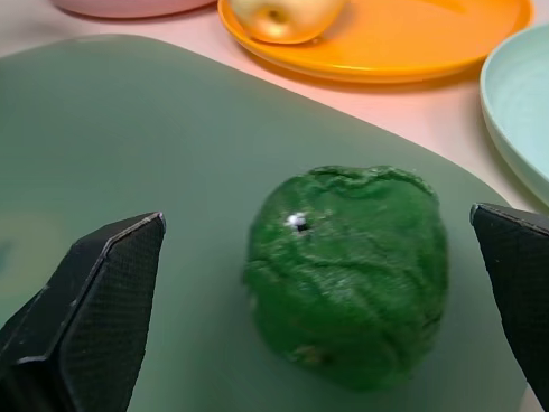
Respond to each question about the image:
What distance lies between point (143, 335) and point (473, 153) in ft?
0.548

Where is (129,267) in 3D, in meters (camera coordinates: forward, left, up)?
(0.080, 0.026, -0.011)

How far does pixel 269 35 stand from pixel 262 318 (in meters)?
0.196

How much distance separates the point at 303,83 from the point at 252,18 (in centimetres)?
4.9

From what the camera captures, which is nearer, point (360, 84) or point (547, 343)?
point (547, 343)

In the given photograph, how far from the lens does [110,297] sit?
7.0cm

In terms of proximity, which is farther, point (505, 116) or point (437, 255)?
point (505, 116)

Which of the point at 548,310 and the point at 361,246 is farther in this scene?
the point at 361,246

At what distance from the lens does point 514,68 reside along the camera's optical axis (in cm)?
22.9

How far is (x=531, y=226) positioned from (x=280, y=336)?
2.40 inches

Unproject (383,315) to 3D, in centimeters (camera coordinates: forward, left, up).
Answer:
(9.7, -2.4, -2.4)

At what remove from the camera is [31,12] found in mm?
333

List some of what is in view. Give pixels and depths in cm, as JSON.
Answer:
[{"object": "bumpy green toy vegetable", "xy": [346, 274], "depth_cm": 9.9}]

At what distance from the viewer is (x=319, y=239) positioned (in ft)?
0.339

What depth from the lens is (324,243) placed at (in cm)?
10.3

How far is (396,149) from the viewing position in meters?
0.199

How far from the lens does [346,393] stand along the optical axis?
0.122m

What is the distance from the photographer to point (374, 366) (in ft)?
0.338
